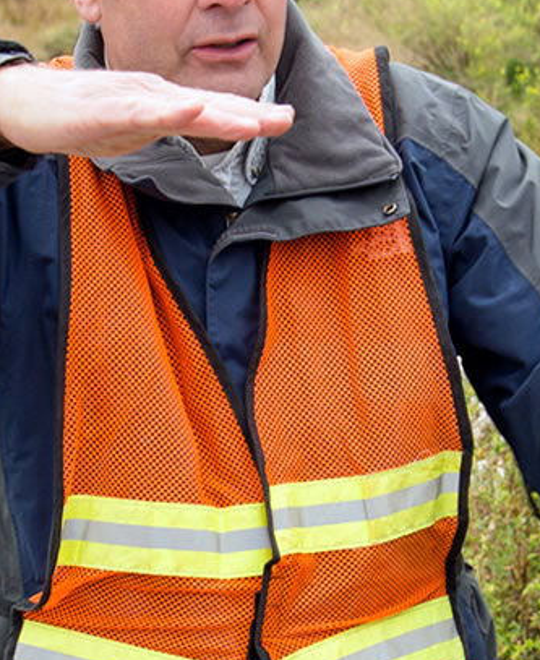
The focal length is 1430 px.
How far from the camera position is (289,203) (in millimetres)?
1721

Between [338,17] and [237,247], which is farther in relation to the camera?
[338,17]

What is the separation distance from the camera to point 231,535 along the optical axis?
1.72 m

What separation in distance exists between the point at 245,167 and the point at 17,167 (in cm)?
43

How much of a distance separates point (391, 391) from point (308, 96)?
389 millimetres

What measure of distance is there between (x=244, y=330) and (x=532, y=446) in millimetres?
388

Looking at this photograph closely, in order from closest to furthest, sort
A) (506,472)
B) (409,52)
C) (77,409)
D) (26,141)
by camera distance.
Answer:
(26,141) → (77,409) → (506,472) → (409,52)

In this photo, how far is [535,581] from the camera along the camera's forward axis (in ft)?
10.7

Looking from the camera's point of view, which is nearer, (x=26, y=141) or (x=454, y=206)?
(x=26, y=141)

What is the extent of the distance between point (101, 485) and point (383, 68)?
2.14 feet

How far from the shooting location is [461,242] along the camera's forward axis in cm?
179

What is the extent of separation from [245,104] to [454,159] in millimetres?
474

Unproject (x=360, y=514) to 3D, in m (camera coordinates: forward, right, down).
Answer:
(1.75, 0.11, 0.22)

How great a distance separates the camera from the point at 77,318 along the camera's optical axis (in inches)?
67.7

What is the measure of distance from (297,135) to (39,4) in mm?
22062

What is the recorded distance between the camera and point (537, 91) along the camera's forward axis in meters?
9.68

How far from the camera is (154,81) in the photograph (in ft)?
4.59

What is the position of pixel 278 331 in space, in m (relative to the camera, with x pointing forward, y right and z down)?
(1.73, 0.01, 0.00)

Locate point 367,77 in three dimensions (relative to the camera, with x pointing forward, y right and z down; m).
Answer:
(1.87, 0.13, -0.33)

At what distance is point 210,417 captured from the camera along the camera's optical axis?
5.66 feet

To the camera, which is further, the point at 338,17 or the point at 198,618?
the point at 338,17

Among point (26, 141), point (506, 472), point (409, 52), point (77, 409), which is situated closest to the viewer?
point (26, 141)

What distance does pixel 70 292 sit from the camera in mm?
1714
